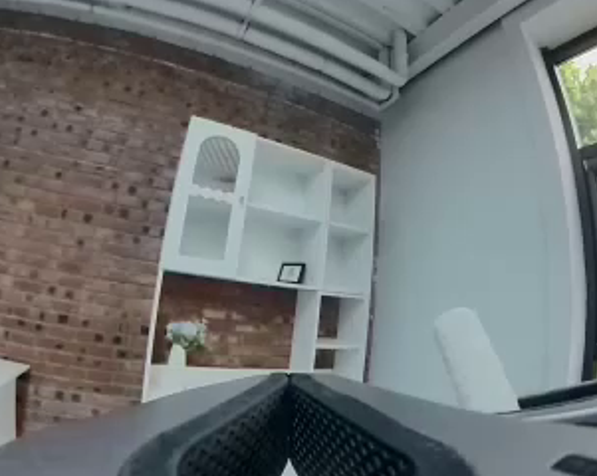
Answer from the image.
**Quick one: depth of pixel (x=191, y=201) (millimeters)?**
Its depth is about 1144 millimeters.

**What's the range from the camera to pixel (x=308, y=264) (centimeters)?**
Close to 148.2 centimeters.

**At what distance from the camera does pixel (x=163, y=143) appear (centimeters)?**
Roughly 141.0 centimeters.

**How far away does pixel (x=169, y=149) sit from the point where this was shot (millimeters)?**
The camera is 1421 millimeters from pixel (x=169, y=149).

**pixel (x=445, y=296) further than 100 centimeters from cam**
Yes

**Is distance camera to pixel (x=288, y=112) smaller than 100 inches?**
Yes

